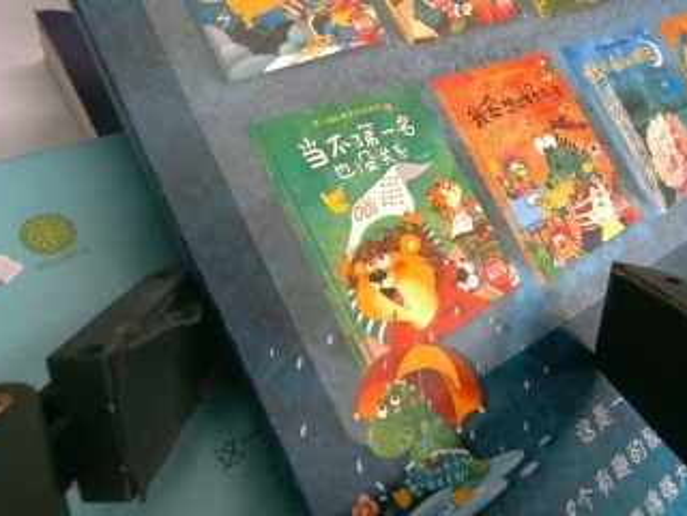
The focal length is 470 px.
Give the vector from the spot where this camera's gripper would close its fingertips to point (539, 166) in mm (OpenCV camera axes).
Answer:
(35, -31, 2)

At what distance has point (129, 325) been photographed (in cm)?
6.6

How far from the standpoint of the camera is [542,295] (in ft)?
0.323

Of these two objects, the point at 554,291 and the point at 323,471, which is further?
the point at 554,291

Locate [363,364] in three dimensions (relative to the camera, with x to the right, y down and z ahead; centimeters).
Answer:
(0.4, 1.8, 8.0)

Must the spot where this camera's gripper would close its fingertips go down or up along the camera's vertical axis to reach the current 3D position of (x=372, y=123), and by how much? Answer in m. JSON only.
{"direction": "up", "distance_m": 0.035}

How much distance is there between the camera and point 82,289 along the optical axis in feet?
0.318

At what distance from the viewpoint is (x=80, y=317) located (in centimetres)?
9.4

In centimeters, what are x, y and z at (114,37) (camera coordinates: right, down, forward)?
(-4.1, -3.9, 8.5)

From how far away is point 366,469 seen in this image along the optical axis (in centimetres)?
7.5

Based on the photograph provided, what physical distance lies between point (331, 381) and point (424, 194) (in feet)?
0.134

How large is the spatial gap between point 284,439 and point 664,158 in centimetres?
12.4

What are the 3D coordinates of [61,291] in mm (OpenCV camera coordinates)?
(-56, 7, 95)

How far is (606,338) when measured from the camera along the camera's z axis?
9.0 centimetres

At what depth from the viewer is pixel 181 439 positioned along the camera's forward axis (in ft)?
0.263

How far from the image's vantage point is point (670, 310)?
7.4 cm

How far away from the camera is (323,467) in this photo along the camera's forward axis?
7.4 centimetres

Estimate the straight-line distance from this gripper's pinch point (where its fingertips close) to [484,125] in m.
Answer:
0.046

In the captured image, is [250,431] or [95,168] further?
[95,168]

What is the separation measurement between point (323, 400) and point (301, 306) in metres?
0.016

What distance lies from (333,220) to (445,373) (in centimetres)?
3.5

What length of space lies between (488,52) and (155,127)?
0.087 meters

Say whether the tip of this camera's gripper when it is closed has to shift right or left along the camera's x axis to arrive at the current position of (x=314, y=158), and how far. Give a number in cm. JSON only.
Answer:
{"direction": "left", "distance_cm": 1.9}

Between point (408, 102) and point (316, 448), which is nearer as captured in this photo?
point (316, 448)

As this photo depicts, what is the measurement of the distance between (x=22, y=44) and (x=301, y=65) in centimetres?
12.4
